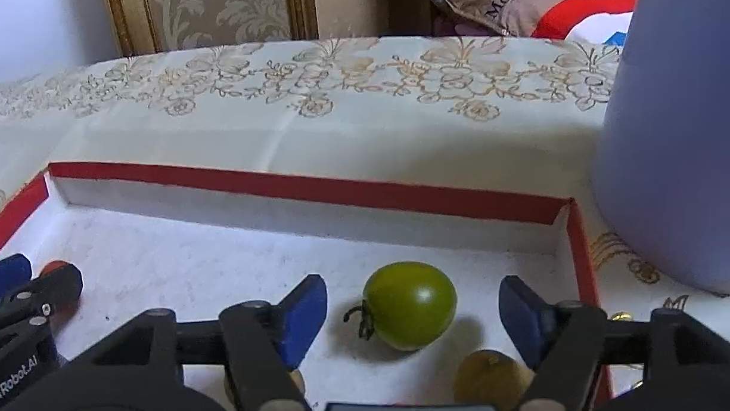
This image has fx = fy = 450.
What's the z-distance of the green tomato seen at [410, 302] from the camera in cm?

about 15.6 cm

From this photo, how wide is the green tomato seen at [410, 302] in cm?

about 3.4 cm

